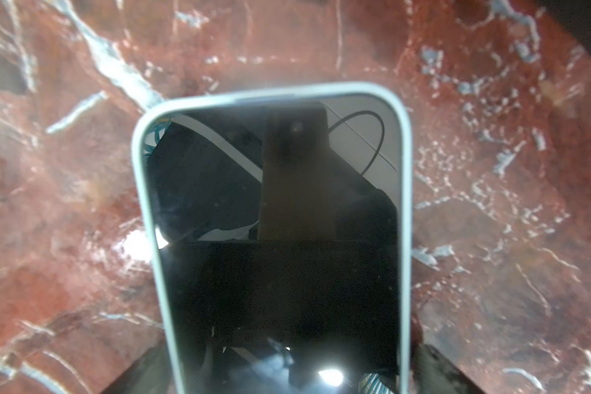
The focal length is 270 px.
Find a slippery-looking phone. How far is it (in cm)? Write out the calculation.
Pixel: (271, 214)
Edge pixels: (157, 274), (405, 263)
Size in the image = √((405 - 157)² + (274 - 263)²) = 248 px
Physical size ≈ 8.2 cm
Distance = focal length × physical size / size in the image = 270 × 8.2 / 248 = 8.9 cm
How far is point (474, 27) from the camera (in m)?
0.076
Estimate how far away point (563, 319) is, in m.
0.093
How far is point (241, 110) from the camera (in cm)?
8.1
